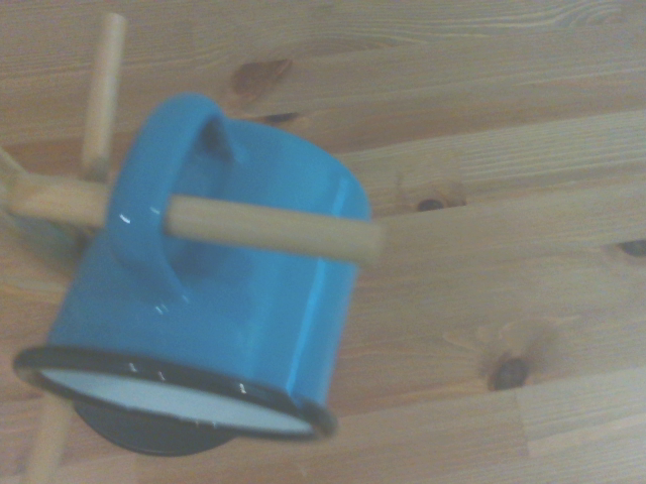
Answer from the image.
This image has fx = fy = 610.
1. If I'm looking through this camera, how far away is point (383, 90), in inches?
18.9in
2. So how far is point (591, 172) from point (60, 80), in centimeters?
41.1cm
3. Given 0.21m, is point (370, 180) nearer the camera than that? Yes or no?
no
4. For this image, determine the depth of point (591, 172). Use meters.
0.474m
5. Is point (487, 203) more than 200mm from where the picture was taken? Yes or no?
yes
